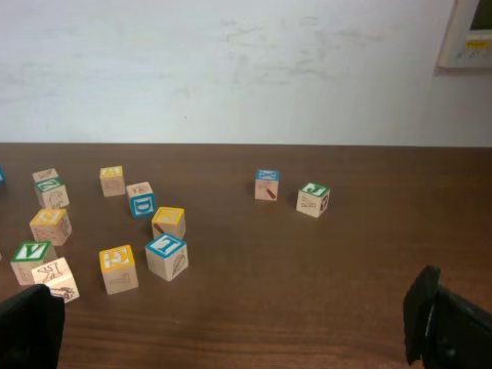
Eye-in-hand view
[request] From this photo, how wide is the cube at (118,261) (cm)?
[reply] about 2.9 centimetres
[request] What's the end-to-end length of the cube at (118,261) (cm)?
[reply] about 4.2 centimetres
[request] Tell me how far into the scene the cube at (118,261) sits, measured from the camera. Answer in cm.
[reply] about 31.3 centimetres
